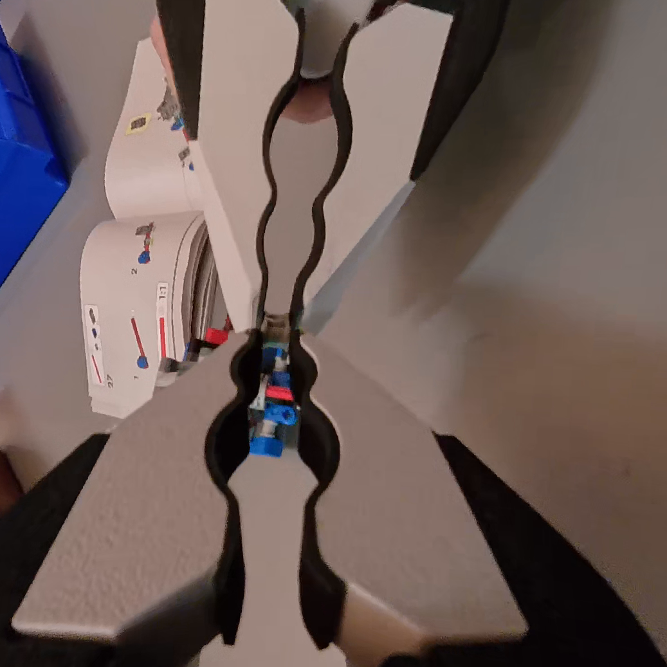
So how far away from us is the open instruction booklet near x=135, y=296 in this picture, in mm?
About 308 mm.
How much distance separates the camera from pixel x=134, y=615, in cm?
Around 5.9 cm.
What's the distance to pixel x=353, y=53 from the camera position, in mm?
The depth is 148 mm.
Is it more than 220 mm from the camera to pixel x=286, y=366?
no
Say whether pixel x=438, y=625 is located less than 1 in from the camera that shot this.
no
